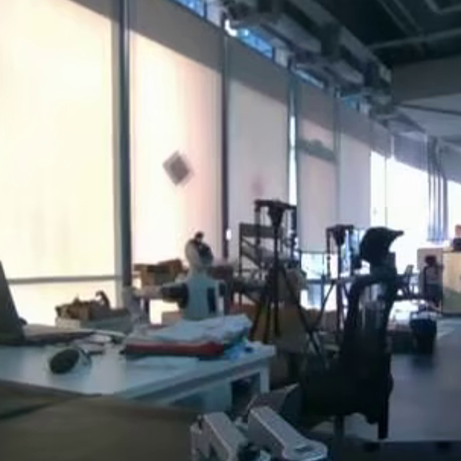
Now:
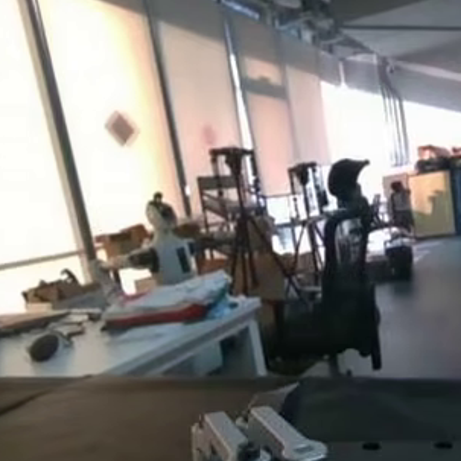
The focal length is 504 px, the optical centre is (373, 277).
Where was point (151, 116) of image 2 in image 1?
[208, 161]
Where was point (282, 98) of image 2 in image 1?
[332, 162]
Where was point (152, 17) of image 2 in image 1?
[226, 75]
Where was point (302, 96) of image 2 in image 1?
[351, 163]
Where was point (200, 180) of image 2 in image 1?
[241, 226]
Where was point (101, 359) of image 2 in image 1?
[114, 381]
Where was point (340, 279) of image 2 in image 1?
[359, 342]
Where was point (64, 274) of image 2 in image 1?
[98, 296]
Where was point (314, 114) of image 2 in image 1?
[360, 181]
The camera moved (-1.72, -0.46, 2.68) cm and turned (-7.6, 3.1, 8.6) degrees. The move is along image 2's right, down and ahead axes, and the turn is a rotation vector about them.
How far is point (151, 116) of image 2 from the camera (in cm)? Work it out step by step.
In image 1: (208, 161)
Lens distortion: small
Without the rotation = (208, 161) rotated by (7.6, -3.1, -8.6) degrees = (149, 115)
Disparity in x = 149 - 151 = -2 px, too small to triangulate
Estimated depth: about 485.4 cm
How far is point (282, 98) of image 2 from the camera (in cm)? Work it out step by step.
In image 1: (332, 162)
Lens distortion: small
Without the rotation = (332, 162) rotated by (7.6, -3.1, -8.6) degrees = (280, 98)
Disparity in x = 280 - 282 = -2 px, too small to triangulate
Estimated depth: about 673.0 cm
